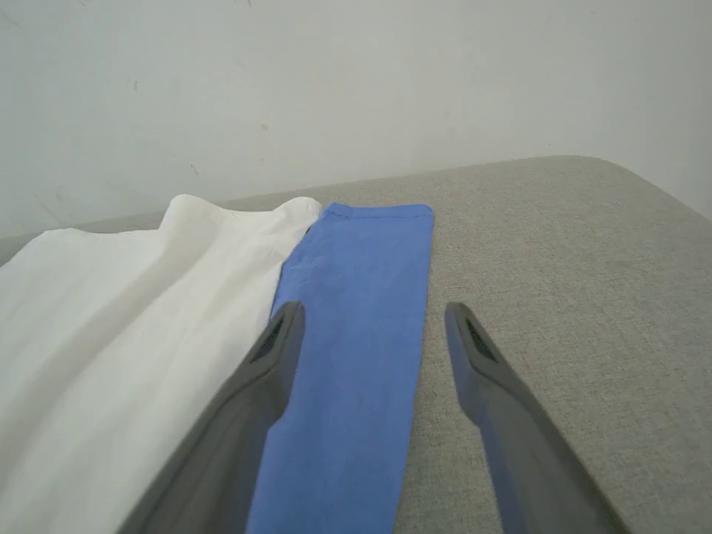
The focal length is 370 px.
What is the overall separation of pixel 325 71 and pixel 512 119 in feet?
0.908

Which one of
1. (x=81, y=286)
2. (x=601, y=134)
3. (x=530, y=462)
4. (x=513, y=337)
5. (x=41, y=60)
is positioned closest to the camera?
(x=530, y=462)

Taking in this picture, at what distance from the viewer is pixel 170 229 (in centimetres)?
31.3

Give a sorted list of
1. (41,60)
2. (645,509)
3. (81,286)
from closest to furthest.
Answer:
1. (645,509)
2. (81,286)
3. (41,60)

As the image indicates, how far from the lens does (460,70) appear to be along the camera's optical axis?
48.0cm

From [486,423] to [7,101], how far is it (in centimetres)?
69.8

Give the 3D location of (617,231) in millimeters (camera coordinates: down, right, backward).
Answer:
(-28, 211, -282)

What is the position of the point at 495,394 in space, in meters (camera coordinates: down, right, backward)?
(0.027, 0.029, -0.074)

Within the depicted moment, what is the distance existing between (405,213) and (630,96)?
17.50 inches

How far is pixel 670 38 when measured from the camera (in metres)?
0.454

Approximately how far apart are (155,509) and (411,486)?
133 millimetres

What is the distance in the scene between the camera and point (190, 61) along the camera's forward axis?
46.9 cm

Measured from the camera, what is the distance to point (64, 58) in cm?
46.2

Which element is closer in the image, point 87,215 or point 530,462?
point 530,462

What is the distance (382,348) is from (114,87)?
0.517 metres

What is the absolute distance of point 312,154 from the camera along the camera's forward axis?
55.3 cm

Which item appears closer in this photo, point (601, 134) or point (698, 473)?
point (698, 473)

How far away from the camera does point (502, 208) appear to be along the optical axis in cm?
33.2

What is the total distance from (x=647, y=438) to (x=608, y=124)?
1.760 feet

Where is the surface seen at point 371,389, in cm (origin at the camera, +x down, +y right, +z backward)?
(6.4, 0.8, -19.1)

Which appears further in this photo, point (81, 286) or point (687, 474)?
point (81, 286)

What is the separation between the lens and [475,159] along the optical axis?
1.839 ft

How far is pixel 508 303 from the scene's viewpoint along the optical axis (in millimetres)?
230
